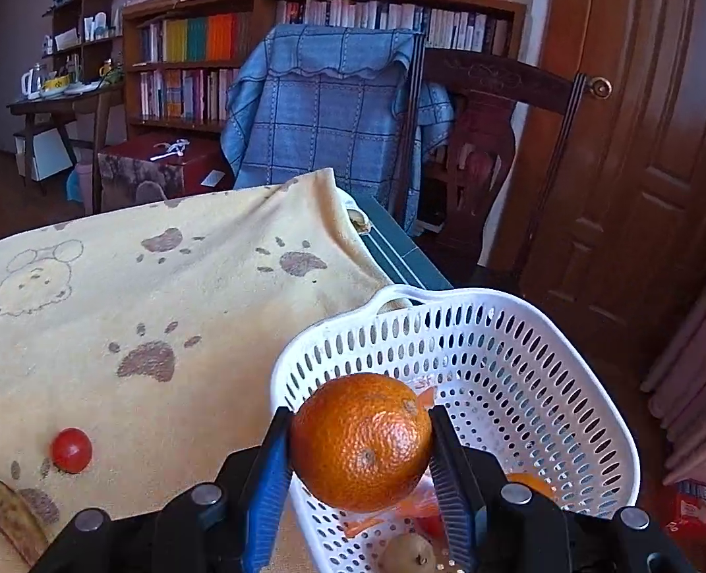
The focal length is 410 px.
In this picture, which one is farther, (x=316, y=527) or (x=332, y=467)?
(x=316, y=527)

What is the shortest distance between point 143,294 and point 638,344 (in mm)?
1569

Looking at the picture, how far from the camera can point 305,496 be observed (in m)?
0.150

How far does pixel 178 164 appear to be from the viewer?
3.779ft

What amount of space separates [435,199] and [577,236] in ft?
1.838

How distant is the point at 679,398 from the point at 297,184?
132.3 centimetres

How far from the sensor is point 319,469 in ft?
0.309

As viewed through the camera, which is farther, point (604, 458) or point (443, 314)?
point (443, 314)

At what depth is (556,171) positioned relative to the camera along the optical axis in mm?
813

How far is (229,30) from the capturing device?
1.251 meters

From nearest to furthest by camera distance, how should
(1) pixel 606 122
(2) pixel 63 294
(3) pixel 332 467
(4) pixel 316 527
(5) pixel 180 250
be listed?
(3) pixel 332 467 → (4) pixel 316 527 → (2) pixel 63 294 → (5) pixel 180 250 → (1) pixel 606 122

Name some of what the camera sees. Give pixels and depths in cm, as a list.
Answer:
- white basket (563, 380): 20.8 cm
- yellow paw-print blanket (101, 340): 27.1 cm
- blue cover (325, 110): 100.4 cm
- small brown fruit (409, 556): 16.5 cm
- cherry tomato (72, 450): 18.4 cm

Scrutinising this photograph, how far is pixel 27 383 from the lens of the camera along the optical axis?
8.87 inches

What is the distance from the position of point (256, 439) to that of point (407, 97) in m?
0.870

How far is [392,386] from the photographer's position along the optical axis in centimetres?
10.5

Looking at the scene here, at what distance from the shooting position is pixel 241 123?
108.8cm

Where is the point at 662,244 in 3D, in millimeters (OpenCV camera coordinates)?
(1026, -159, 1058)

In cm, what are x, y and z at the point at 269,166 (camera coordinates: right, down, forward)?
(-24.1, -34.9, 112.9)
